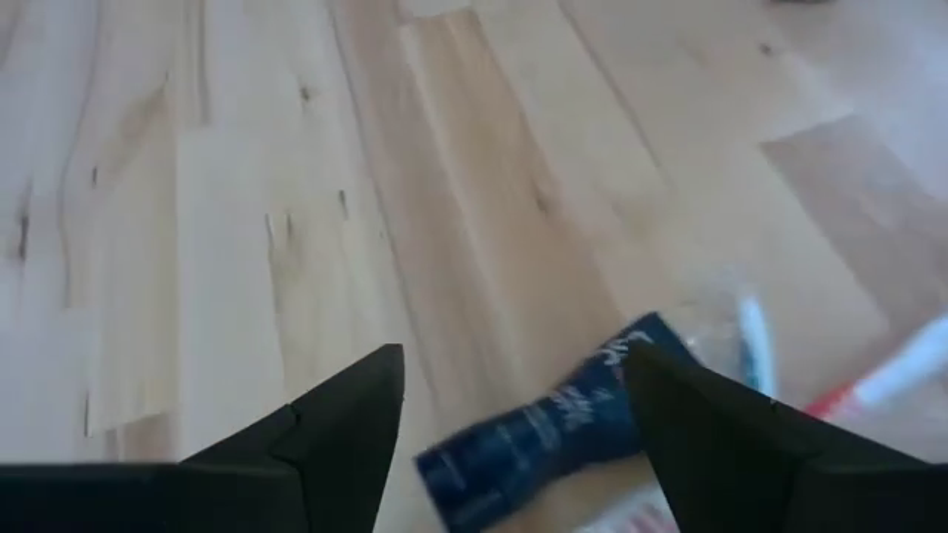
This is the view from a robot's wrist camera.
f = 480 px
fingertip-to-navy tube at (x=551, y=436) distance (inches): 1.8
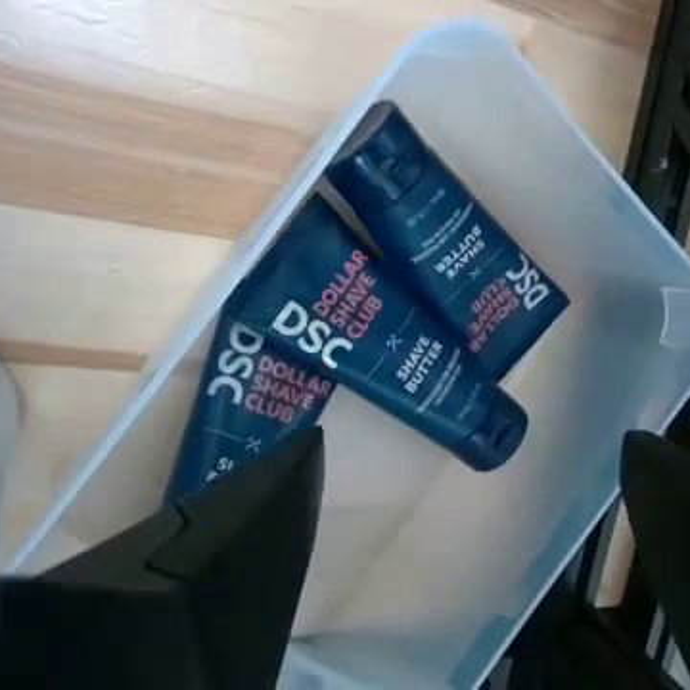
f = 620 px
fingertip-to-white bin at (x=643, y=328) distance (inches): 4.8
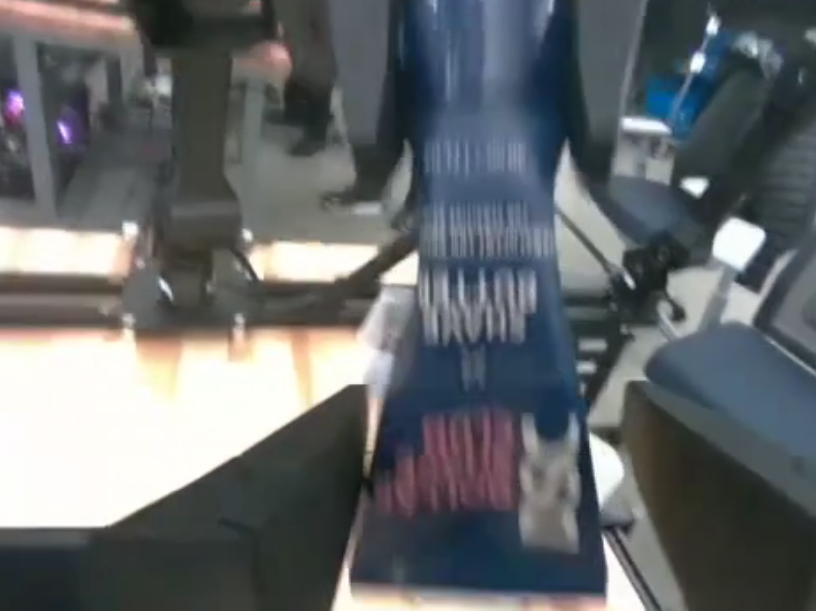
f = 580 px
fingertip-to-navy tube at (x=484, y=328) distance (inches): 1.0
